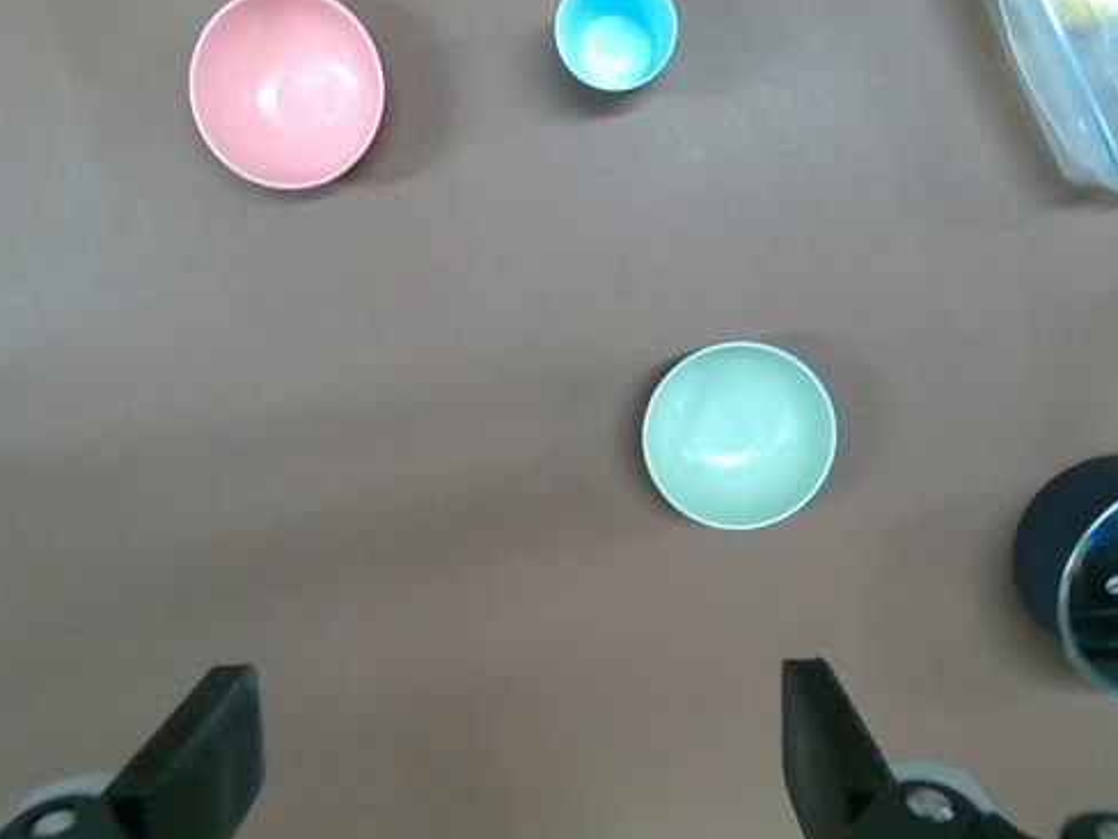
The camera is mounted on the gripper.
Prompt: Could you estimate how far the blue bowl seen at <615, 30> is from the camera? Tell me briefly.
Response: Depth: 623 mm.

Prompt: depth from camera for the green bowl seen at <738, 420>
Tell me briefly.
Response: 665 mm.

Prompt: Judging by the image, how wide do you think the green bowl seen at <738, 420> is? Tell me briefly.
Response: That'd be about 141 mm.

